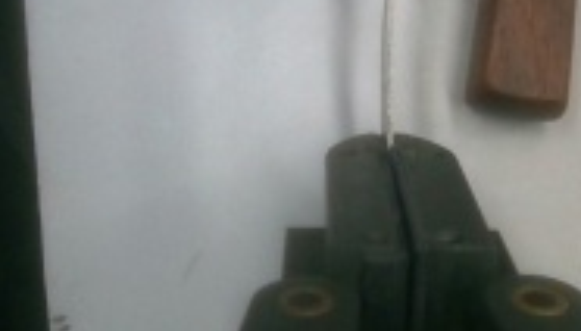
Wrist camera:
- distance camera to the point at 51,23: 0.12 m
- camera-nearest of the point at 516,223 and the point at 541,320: The point at 541,320
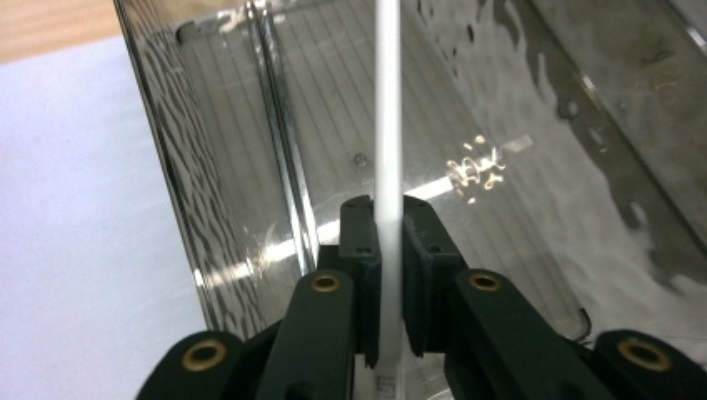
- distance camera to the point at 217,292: 0.11 m
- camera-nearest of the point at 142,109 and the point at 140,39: The point at 140,39
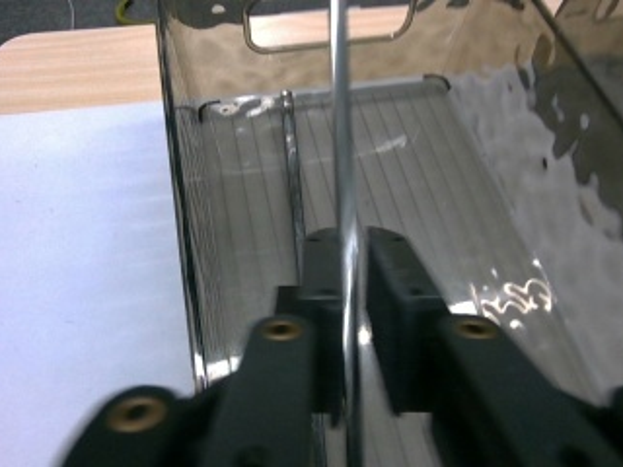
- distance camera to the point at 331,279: 0.08 m
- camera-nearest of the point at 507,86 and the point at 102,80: The point at 507,86
